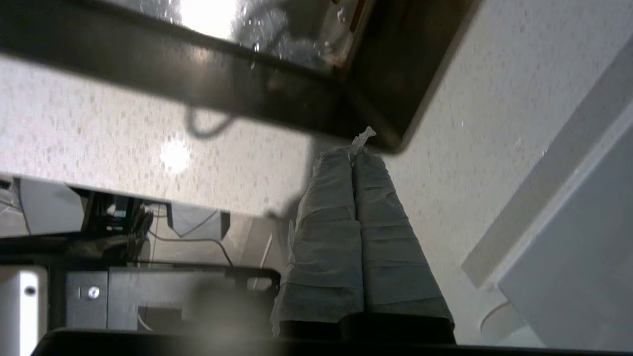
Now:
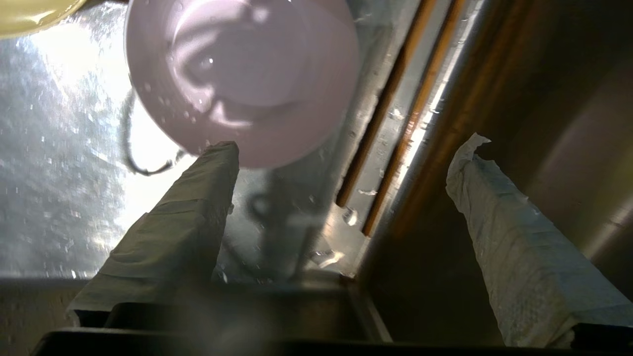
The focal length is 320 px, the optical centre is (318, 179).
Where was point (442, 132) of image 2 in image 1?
out of view
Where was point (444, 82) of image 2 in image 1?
out of view
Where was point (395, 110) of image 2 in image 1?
out of view
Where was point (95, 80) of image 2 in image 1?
out of view
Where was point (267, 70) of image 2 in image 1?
out of view
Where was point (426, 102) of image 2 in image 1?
out of view
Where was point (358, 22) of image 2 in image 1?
out of view
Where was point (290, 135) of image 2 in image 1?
out of view
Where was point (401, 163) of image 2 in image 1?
out of view
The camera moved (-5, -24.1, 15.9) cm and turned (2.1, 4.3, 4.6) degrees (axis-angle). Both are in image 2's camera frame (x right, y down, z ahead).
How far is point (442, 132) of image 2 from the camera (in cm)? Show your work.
In image 1: out of view, so can't triangulate
Estimated depth ≈ 23.7 cm
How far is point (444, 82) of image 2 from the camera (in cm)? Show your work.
In image 1: out of view, so can't triangulate
Estimated depth ≈ 22.9 cm
